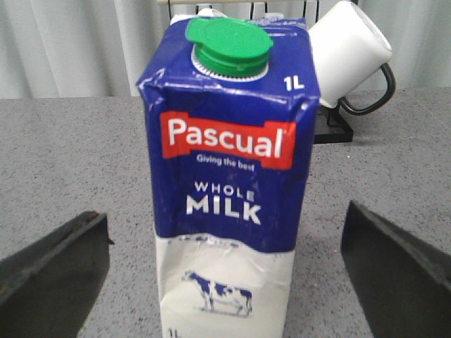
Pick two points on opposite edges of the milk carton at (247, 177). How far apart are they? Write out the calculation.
Actual span: about 6.8 cm
Edge pixels: (151, 177), (306, 177)
Span in pixels = 306 - 151 = 155 px
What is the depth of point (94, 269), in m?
0.101
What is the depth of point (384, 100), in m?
0.390
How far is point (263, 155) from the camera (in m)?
0.141
